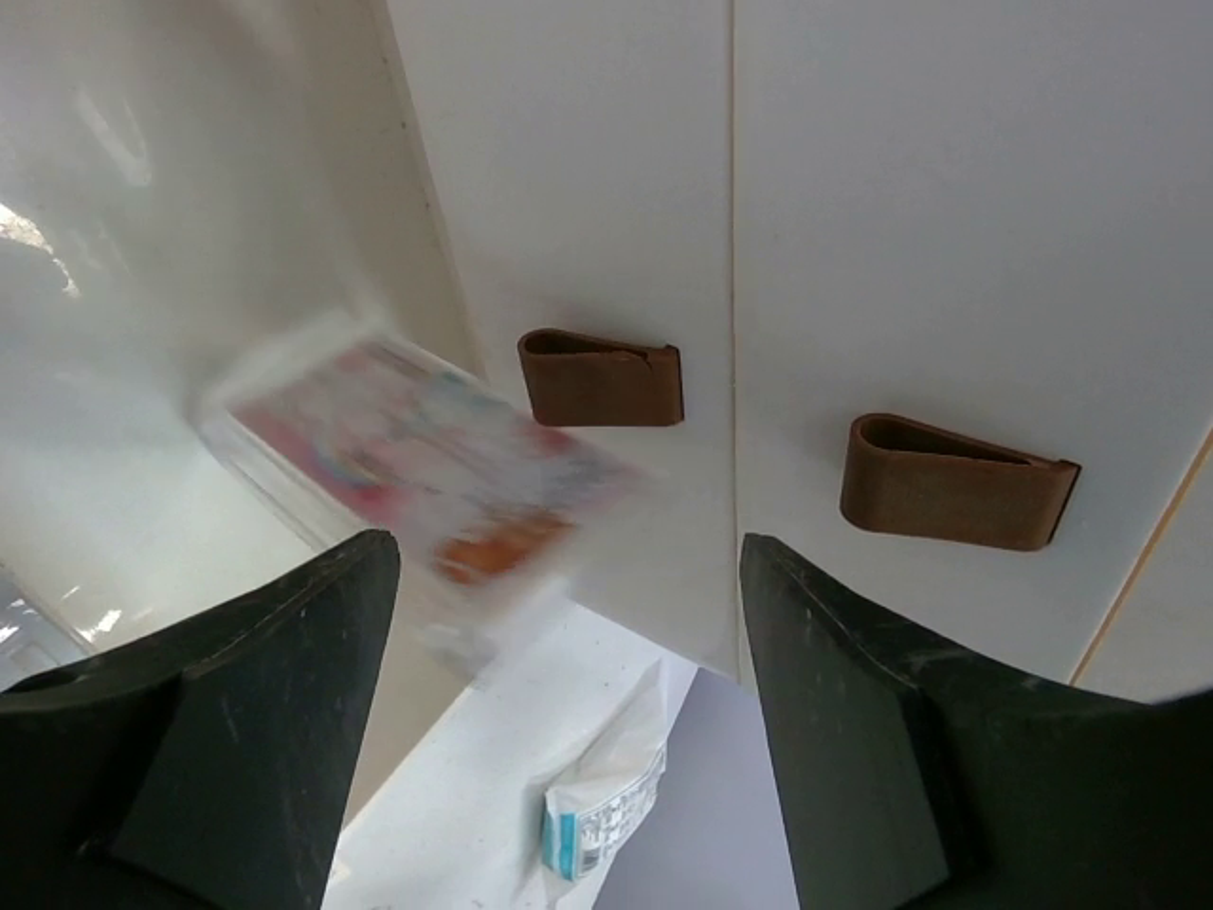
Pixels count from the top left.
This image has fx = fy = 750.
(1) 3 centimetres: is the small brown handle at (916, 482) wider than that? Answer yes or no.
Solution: no
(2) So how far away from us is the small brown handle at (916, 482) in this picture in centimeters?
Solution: It's about 13.5 centimetres away.
